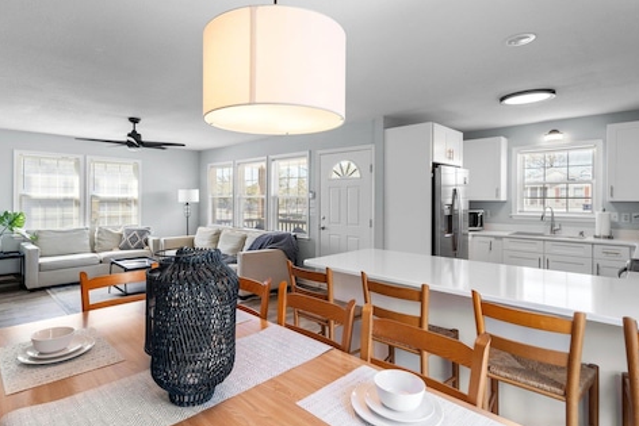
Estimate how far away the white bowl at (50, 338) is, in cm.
133.3
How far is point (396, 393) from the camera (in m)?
1.021
